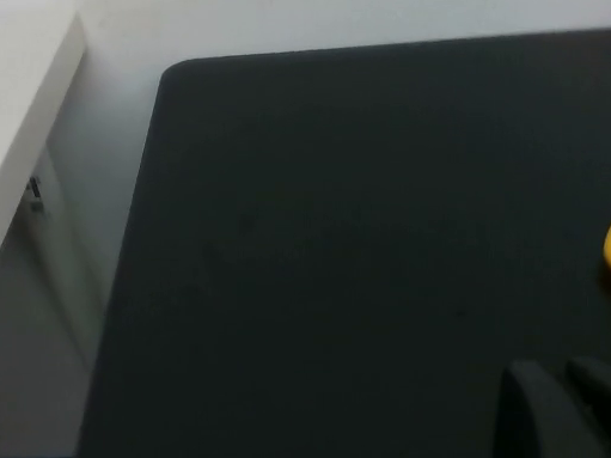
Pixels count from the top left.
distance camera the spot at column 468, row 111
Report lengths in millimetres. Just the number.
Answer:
598
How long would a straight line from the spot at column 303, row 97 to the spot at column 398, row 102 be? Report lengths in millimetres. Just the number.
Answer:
83
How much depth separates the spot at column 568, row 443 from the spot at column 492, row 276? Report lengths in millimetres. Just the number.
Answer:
359
